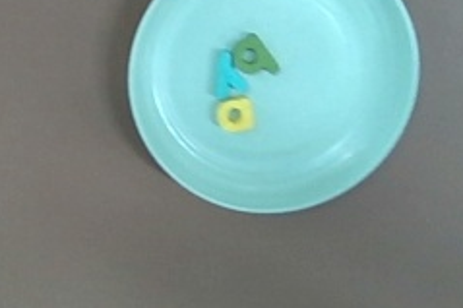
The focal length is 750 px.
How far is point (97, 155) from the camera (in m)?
0.553
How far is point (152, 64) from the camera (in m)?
0.525
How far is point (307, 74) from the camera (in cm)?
53.3
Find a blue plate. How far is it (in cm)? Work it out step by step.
Pixel: (334, 24)
Edge pixels: (128, 73), (417, 73)
Apparent size = 417 − 128 = 289 px
Actual size ≈ 19.8 cm
Depth = focal length × actual size / apparent size = 750 × 19.8 / 289 = 51.4 cm
